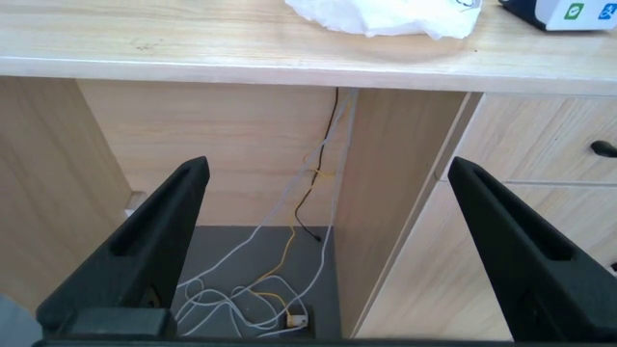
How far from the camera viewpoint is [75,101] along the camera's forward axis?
83.6 centimetres

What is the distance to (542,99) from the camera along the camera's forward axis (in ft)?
1.035

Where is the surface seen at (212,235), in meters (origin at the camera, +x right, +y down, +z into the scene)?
(-0.367, 0.224, 1.240)

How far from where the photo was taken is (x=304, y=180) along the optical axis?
110.0 centimetres

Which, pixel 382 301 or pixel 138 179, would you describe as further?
pixel 138 179

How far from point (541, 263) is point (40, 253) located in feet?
3.086

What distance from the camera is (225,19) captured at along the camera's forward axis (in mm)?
362

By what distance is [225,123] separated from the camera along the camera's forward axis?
3.048 ft

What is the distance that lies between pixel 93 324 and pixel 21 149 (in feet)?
2.748

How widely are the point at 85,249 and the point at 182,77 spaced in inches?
32.40

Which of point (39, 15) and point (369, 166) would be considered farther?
point (369, 166)

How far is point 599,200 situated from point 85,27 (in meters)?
0.666

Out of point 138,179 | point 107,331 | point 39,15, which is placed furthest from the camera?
point 138,179

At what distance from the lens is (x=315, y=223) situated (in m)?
1.266

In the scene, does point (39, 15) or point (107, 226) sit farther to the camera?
point (107, 226)

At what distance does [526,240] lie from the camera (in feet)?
0.293

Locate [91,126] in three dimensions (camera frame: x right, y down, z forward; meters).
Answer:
(-0.607, -0.144, 0.894)

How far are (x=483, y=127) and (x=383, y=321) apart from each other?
581 mm

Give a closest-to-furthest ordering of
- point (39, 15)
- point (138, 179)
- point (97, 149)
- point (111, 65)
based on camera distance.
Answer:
point (111, 65) < point (39, 15) < point (97, 149) < point (138, 179)

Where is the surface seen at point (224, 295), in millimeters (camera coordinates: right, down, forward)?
(-286, 405, 1099)

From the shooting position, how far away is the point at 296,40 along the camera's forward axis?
0.329 metres

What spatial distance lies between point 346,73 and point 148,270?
245mm

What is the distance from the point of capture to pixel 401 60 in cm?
30.4
